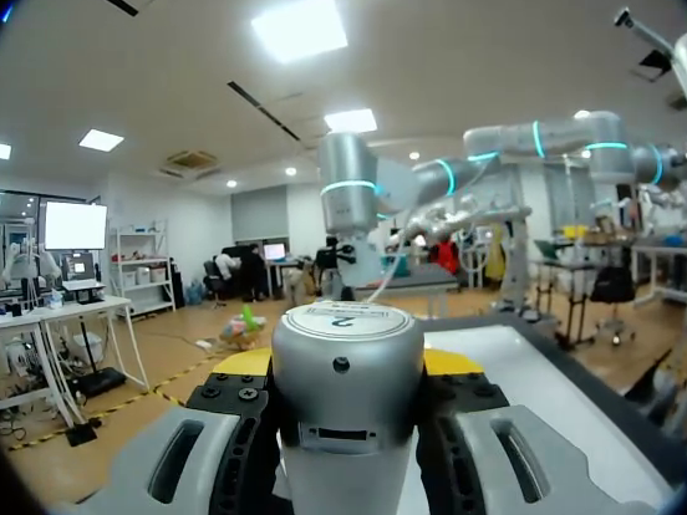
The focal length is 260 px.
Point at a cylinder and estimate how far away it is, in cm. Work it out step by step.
Location: (347, 164)
Opposite edges: (322, 184), (375, 184)
Apparent size = 375 − 322 = 53 px
Real size ≈ 9.3 cm
Depth = focal length × real size / apparent size = 260 × 9.3 / 53 = 45.6 cm
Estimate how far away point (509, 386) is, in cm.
34.5
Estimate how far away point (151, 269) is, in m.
3.645
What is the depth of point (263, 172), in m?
4.549
